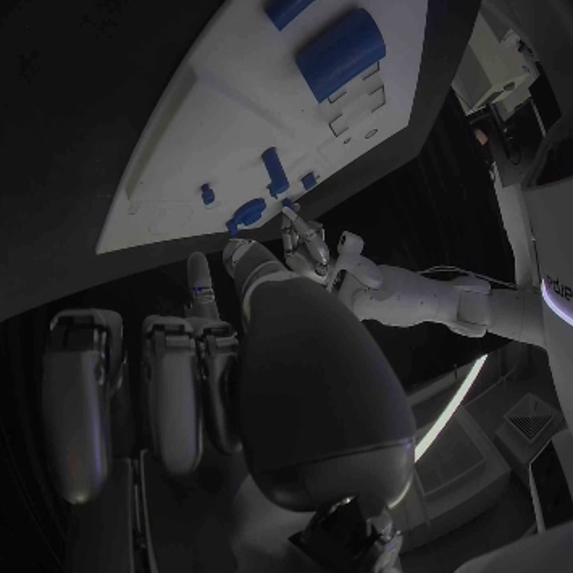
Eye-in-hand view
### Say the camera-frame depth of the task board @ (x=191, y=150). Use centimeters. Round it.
15

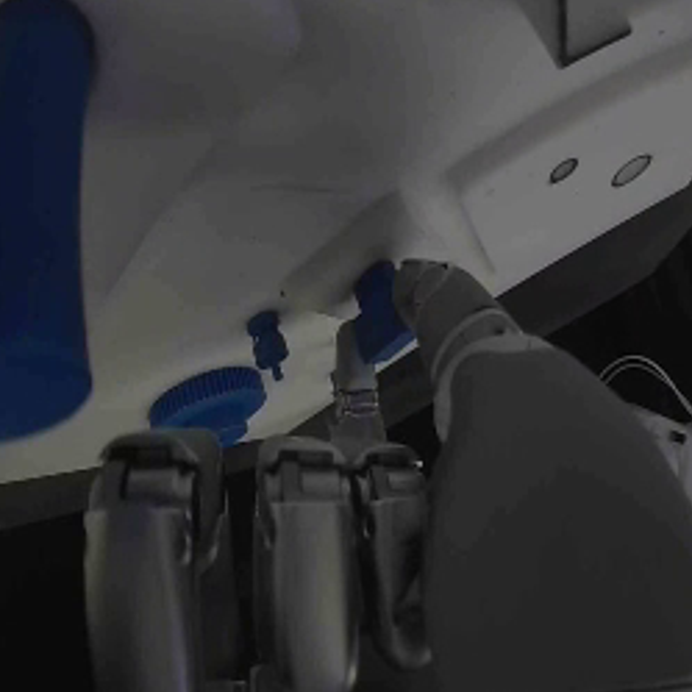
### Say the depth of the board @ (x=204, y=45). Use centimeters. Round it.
5

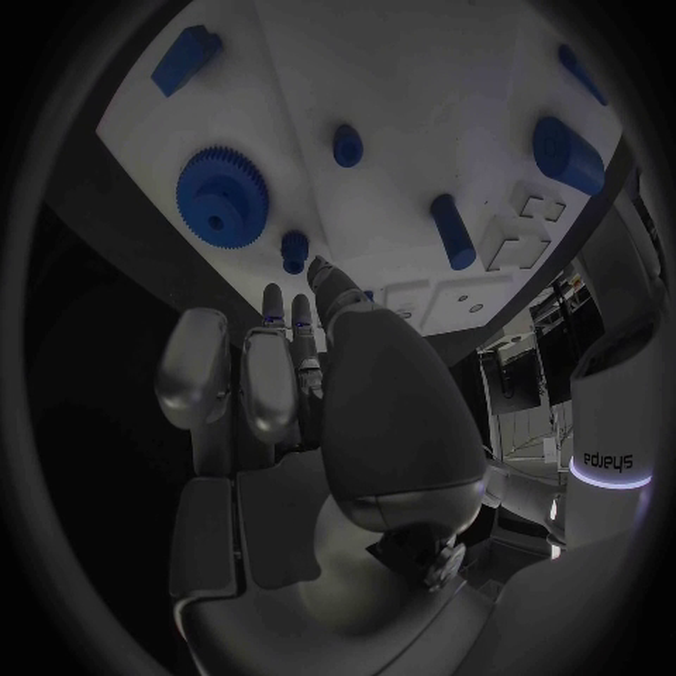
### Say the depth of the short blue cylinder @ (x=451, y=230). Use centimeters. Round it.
9

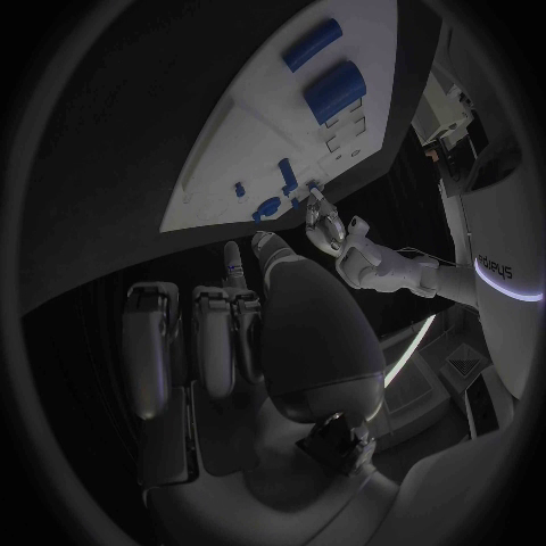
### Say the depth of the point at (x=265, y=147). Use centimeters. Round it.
16

